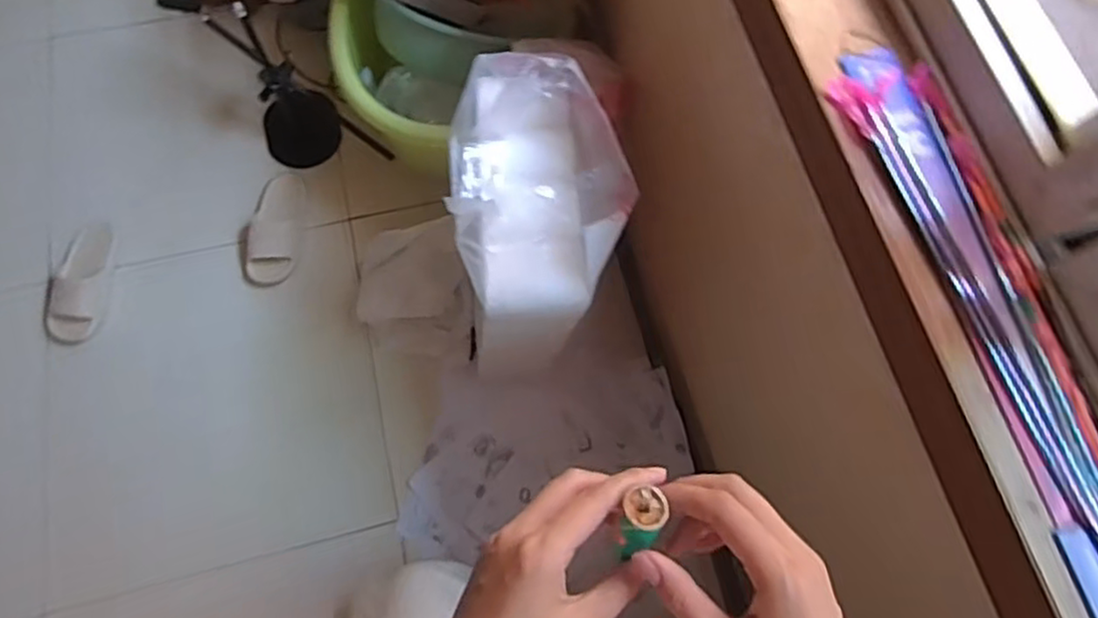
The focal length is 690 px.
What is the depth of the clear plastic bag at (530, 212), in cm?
87.3
